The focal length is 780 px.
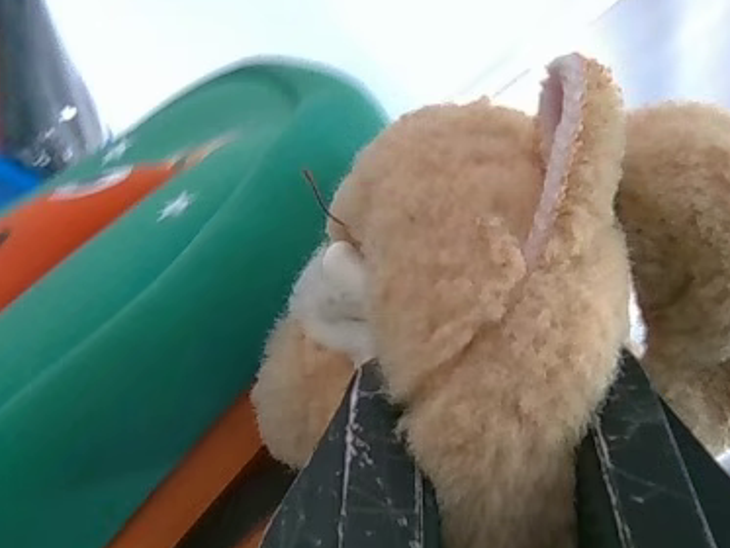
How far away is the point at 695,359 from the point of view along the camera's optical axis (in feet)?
0.294

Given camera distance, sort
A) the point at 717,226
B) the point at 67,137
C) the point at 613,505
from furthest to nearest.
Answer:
the point at 67,137, the point at 717,226, the point at 613,505

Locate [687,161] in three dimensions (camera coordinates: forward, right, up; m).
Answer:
(0.084, 0.035, 0.012)

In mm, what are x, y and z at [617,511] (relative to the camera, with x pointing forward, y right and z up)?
(58, 20, -18)

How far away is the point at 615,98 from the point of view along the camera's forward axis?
0.086m

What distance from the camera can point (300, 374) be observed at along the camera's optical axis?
0.331 ft

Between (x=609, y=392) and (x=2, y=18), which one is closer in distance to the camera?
(x=609, y=392)

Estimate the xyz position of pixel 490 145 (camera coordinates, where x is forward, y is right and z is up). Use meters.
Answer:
(0.084, 0.014, 0.014)

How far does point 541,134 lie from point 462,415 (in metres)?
0.035

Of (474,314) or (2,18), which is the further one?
(2,18)

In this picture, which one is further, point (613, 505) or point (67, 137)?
point (67, 137)

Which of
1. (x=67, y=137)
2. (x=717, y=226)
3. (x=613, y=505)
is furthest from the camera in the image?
(x=67, y=137)

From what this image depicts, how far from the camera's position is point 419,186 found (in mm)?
82

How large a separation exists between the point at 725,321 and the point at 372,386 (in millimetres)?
42

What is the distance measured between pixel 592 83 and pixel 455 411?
1.66 inches

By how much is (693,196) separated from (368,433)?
0.044 metres

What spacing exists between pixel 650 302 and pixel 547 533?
0.037 metres

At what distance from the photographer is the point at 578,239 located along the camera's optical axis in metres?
0.072

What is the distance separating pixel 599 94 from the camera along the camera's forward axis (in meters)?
0.085

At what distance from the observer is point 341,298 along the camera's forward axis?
9.0cm

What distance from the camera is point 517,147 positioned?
84 millimetres

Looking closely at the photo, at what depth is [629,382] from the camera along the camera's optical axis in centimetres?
7.2
